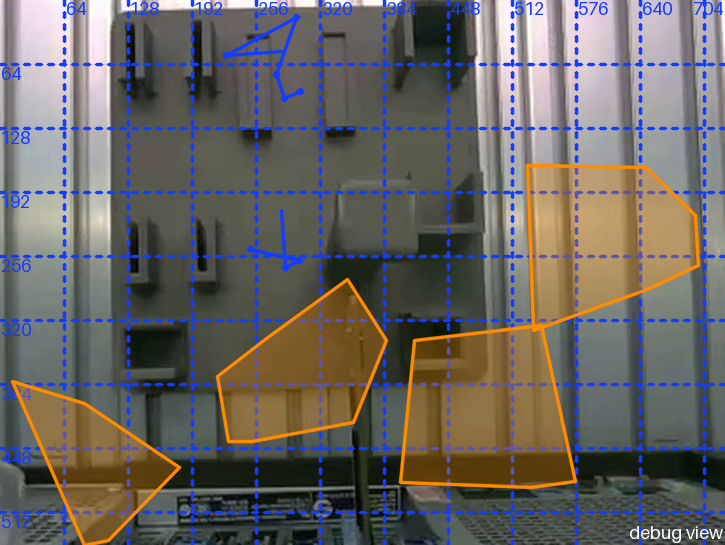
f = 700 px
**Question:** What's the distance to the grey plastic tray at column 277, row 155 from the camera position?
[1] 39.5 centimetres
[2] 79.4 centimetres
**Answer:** 1

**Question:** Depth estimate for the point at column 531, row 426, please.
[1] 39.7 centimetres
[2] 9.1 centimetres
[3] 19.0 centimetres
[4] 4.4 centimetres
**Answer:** 1

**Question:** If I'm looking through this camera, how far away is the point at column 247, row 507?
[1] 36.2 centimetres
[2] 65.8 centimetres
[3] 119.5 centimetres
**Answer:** 1

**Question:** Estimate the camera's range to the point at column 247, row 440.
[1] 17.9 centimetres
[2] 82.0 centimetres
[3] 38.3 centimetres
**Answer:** 3

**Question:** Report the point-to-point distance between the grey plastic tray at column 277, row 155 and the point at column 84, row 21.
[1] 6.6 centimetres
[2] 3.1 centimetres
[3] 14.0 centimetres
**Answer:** 3

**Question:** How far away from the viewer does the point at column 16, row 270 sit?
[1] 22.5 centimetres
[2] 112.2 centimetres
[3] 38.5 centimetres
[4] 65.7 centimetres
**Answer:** 3

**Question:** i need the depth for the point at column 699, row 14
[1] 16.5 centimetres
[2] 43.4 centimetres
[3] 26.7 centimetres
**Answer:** 2

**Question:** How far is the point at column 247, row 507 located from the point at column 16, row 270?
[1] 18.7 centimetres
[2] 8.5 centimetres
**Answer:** 1

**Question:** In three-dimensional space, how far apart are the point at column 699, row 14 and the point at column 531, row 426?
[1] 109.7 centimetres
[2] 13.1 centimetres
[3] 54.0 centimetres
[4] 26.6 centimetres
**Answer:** 4

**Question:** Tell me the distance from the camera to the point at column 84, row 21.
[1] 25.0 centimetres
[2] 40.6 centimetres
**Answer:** 2

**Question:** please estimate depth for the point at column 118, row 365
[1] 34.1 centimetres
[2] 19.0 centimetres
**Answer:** 1

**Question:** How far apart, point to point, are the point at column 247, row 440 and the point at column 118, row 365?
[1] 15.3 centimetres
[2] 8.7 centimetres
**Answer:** 2

